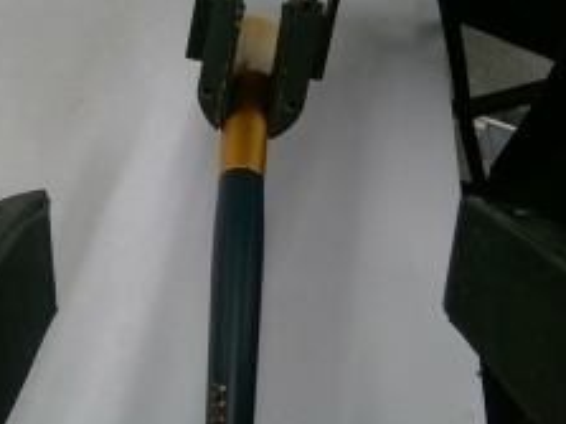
What's the range from the camera to the spot at pixel (x=59, y=112)? In metres, please. A rough figure will do. Number only.
0.25
How far would I have to move to get from the spot at pixel (x=57, y=260) to the spot at pixel (x=402, y=280) in a straight line? In metres, please. A rough figure will do. Number only.
0.15
What is the true 3D distance from the spot at pixel (x=374, y=389) to the handle near (x=234, y=298)? In metres, please. A rough figure will do. Number only.
0.13
